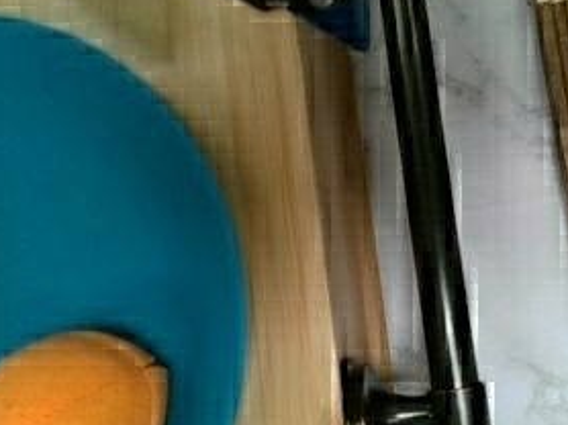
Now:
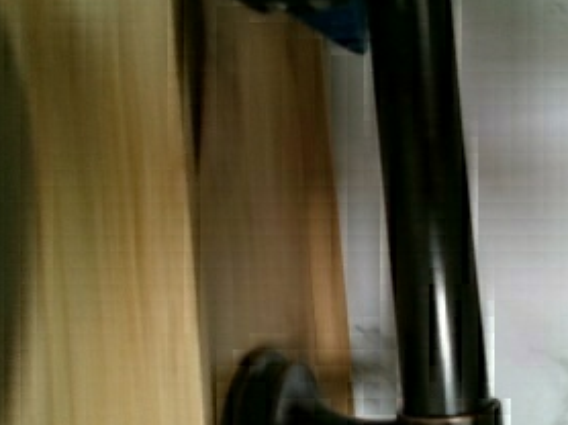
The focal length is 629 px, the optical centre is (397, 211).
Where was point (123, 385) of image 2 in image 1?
[298, 370]
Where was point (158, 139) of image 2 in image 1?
[311, 251]
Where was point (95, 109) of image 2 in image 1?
[279, 237]
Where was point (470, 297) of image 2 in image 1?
[465, 324]
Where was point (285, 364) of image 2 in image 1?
[361, 367]
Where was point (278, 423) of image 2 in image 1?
[365, 397]
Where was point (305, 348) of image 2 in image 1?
[367, 360]
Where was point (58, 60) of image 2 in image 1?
[260, 214]
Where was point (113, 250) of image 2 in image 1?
[291, 305]
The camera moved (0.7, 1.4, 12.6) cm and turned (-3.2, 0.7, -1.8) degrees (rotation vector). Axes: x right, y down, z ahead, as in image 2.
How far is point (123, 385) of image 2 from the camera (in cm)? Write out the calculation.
Same point in image 1: (298, 370)
Lens distortion: small
Corrected for the turn = (298, 370) rotated by (3.2, -0.7, 1.8) degrees = (287, 330)
Disparity in x = 287 - 123 = 164 px
Pixels from centre = 287 - 397 = -110 px
Depth = (focal length * move right - pixels from centre * move ahead) / disparity = (629 * 0.7 - (-110) * 12.6) / 164 = (440.3 - (-1386)) / 164 = 1826.3 / 164 = 11.1 cm
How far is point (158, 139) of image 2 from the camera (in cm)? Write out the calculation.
Same point in image 1: (311, 251)
Lens distortion: small
Corrected for the turn = (311, 251) rotated by (3.2, -0.7, 1.8) degrees = (303, 213)
Disparity in x = 303 - 158 = 145 px
Pixels from centre = 303 - 397 = -94 px
Depth = (focal length * move right - pixels from centre * move ahead) / disparity = (629 * 0.7 - (-94) * 12.6) / 145 = (440.3 - (-1184.4)) / 145 = 1624.7 / 145 = 11.2 cm
